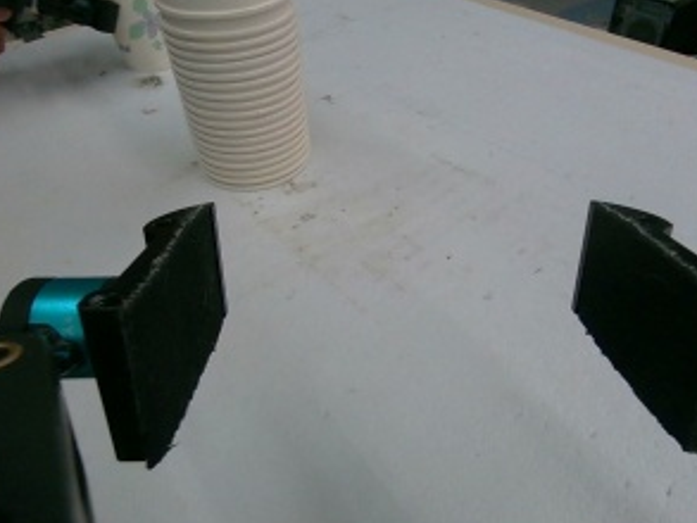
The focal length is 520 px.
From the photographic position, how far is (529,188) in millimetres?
302

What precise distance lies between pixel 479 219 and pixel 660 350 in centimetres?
20.5

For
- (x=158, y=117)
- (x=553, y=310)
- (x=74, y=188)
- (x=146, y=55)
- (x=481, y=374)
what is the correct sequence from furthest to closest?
(x=146, y=55) > (x=158, y=117) > (x=74, y=188) > (x=553, y=310) > (x=481, y=374)

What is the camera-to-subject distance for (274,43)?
271 millimetres

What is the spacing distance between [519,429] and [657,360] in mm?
121

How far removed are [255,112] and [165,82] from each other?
0.192 metres

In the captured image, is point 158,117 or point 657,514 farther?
point 158,117

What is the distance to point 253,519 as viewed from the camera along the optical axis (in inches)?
6.98

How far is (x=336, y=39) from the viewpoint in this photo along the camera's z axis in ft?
1.592

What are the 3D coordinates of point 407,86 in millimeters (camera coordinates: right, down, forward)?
(47, -138, 406)

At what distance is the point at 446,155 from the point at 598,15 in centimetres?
249.0

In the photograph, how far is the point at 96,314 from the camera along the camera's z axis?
73 millimetres

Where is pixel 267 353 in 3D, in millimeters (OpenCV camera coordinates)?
(-35, 40, 228)

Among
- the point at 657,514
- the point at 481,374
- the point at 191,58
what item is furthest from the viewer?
the point at 191,58

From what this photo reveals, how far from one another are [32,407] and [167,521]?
5.60 inches

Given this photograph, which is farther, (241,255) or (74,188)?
(74,188)

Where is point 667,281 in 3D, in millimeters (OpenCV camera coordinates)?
(51, 3, 82)

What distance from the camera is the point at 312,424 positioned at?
202 millimetres

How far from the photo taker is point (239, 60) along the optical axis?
266mm

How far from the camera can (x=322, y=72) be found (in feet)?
1.419

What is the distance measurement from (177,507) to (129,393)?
0.423 ft

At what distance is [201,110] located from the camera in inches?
11.38

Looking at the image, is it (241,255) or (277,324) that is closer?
(277,324)
